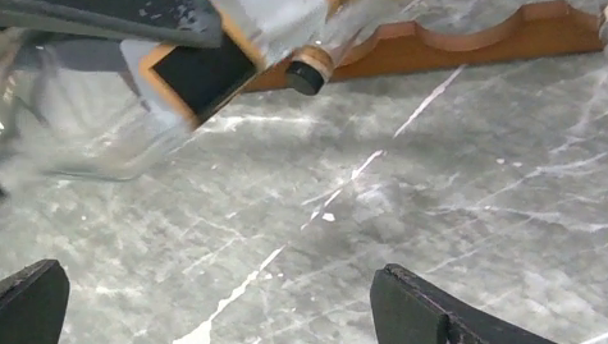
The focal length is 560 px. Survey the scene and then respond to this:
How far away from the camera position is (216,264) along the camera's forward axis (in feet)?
1.323

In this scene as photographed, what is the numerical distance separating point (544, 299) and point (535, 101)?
14.1 cm

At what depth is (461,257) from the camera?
368 millimetres

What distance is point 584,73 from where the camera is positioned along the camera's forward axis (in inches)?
16.15

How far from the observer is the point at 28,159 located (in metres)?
0.188

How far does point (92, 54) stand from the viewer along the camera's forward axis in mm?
182

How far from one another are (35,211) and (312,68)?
0.275 meters

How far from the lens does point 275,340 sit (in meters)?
0.368

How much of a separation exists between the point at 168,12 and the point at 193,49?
1.7 cm

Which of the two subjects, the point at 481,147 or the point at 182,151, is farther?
the point at 182,151

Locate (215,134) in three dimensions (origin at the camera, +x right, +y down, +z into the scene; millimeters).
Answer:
(-74, -31, 458)

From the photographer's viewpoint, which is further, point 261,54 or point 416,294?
point 261,54

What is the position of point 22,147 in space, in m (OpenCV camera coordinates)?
(-0.100, -0.009, 0.186)

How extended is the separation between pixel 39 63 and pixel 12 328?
105 millimetres

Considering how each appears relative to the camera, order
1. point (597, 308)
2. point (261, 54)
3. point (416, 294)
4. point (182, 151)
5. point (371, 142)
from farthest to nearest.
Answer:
point (182, 151) > point (371, 142) > point (597, 308) > point (261, 54) > point (416, 294)

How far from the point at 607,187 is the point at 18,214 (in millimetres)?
455

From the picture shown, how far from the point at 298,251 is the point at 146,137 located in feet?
0.704

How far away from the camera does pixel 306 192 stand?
0.414m

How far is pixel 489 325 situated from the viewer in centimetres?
10.0

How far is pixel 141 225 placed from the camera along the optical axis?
0.434 metres

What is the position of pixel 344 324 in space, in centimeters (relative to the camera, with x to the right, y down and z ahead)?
(2.6, 10.0, 36.4)

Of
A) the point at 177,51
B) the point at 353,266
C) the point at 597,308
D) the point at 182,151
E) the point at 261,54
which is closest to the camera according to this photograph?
the point at 177,51

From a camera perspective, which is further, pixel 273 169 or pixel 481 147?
pixel 273 169
